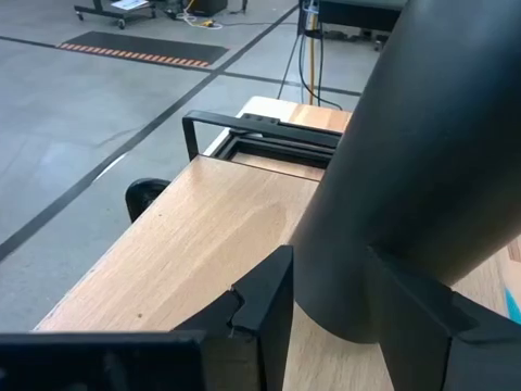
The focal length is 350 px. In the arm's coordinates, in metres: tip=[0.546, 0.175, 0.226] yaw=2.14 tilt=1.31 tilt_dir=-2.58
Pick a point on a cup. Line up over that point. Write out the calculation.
Cup: pixel (458, 141)
Where the gripper would land: (321, 337)
Gap right in the picture ≈ 0.025 m
Gap up in the picture ≈ -0.006 m (as if seen from straight overhead; perspective puts the point's pixel above the landing spot)
Picture right, in the arm's axes = (cos(yaw), sin(yaw)) = (cos(2.14), sin(2.14)) = (-0.539, 0.842)
Picture up, in the arm's axes = (-sin(yaw), cos(yaw)) = (-0.842, -0.539)
Move = gap right × picture right + gap up × picture up = 0.025 × (-0.539, 0.842) + (-0.006) × (-0.842, -0.539) = (-0.008, 0.024) m
New position = tip + move = (0.546, 0.175) + (-0.008, 0.024) = (0.538, 0.199) m
Length of the move = √((-0.008)² + 0.024²) = 0.025 m
Lined up before the move (within 0.02 m)? 0.025 ≥ 0.02, so no
